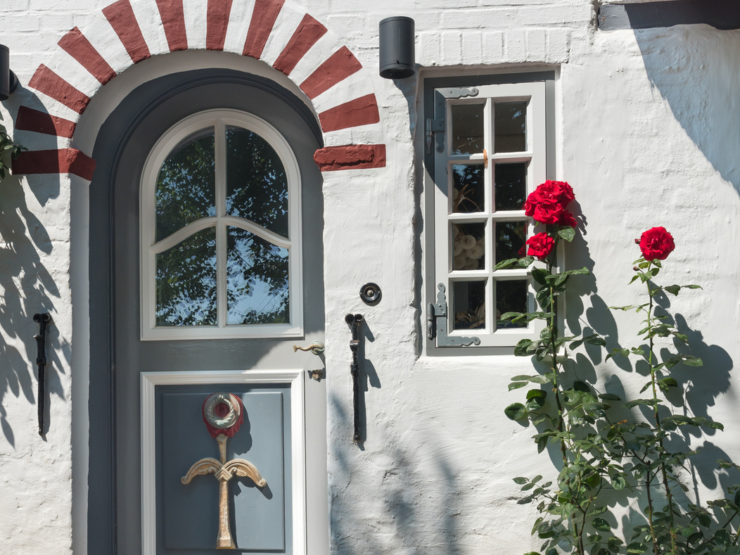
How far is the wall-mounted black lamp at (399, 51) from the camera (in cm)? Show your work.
Opposite edges: (397, 16), (397, 79)
True size: about 26.2 cm
Apparent size = 79 - 16 = 63 px
Focal length: about 740 px
Distance = focal length * true size / apparent size = 740 * 26.2 / 63 = 307.7 cm
